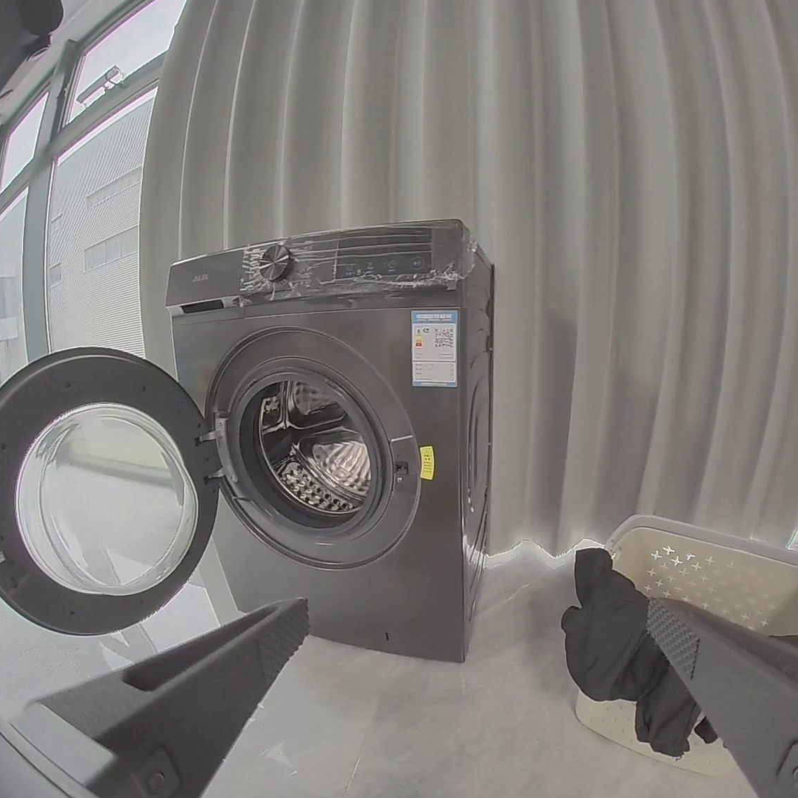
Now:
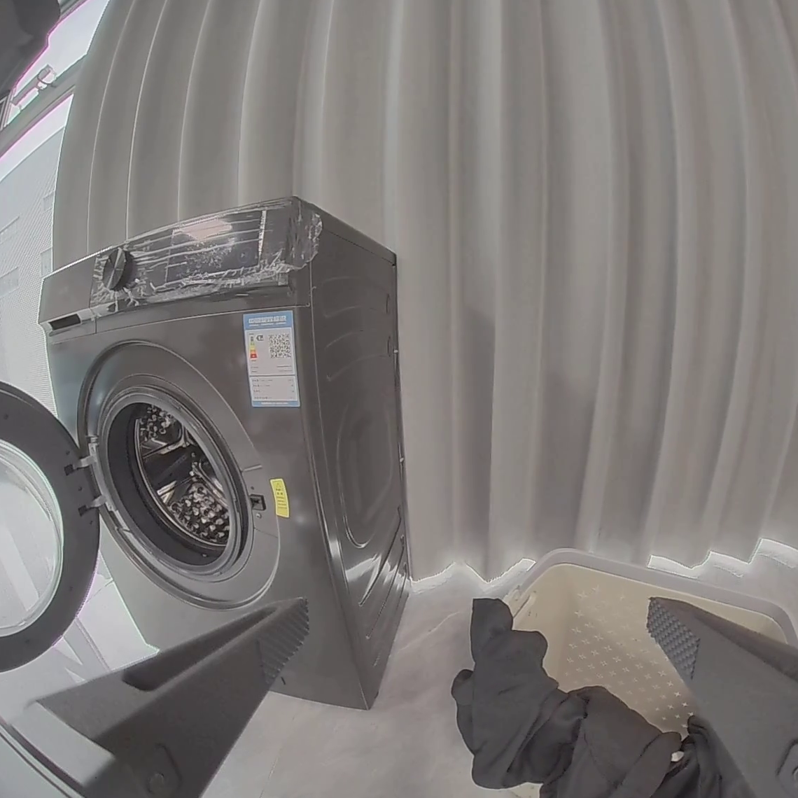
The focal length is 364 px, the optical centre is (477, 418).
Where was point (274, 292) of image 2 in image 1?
[443, 295]
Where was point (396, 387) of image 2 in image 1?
[489, 380]
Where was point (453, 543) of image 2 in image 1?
[524, 523]
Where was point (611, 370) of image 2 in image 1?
[673, 372]
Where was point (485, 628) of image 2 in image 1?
[594, 567]
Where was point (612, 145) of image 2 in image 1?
[678, 177]
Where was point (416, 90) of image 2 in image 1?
[509, 119]
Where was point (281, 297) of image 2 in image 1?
[449, 299]
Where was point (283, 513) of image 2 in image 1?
[427, 476]
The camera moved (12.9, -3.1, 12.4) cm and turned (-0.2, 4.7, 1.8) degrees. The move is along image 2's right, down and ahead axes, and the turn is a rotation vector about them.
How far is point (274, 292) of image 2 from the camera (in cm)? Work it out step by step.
Match in image 1: (443, 295)
Lens distortion: too large to triangulate
Depth by eye ~ 35.5 cm
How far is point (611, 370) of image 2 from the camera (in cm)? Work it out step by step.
Match in image 1: (673, 372)
Lens distortion: too large to triangulate
Depth by eye ~ 78.2 cm
